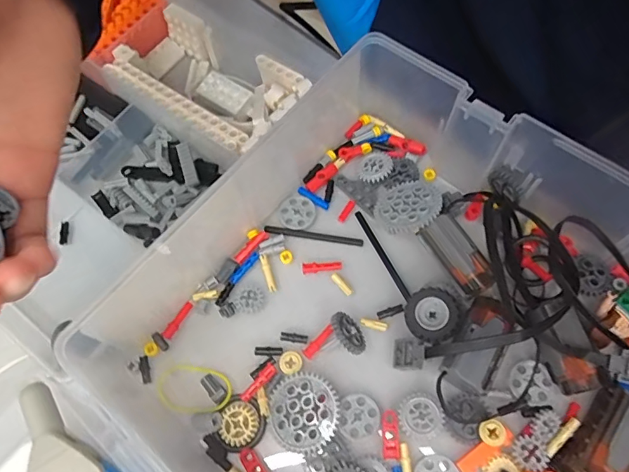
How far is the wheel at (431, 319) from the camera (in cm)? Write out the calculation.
Edges: (431, 286), (431, 344)
Real size ≈ 3.2 cm
Size in pixels = 344 − 286 = 58 px
Focal length ≈ 470 px
Depth = focal length × real size ÷ size in pixels = 470 × 3.2 ÷ 58 = 25.9 cm
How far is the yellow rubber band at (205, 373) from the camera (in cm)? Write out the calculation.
Edges: (157, 389), (233, 389)
Real size ≈ 4.2 cm
Size in pixels = 233 − 157 = 76 px
Depth = focal length × real size ÷ size in pixels = 470 × 4.2 ÷ 76 = 26.0 cm
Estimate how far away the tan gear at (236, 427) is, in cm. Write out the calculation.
Edges: (239, 400), (239, 448)
Real size ≈ 2.6 cm
Size in pixels = 448 − 400 = 48 px
Depth = focal length × real size ÷ size in pixels = 470 × 2.6 ÷ 48 = 25.5 cm
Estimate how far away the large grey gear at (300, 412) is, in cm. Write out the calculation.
Edges: (304, 371), (304, 454)
Real size ≈ 4.4 cm
Size in pixels = 454 − 371 = 83 px
Depth = focal length × real size ÷ size in pixels = 470 × 4.4 ÷ 83 = 24.9 cm
